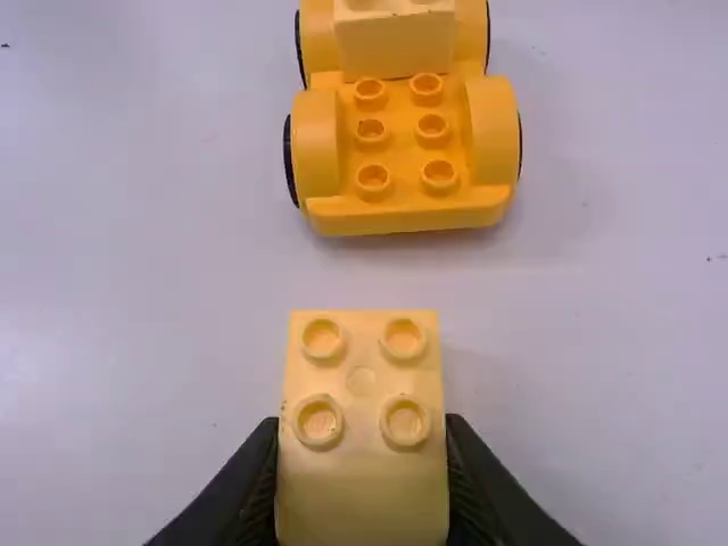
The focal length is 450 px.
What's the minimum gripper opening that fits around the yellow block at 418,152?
The yellow block at 418,152 measures 5.5 cm across.
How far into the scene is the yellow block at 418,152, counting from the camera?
From where the picture was taken, the yellow block at 418,152 is about 11.6 cm away.
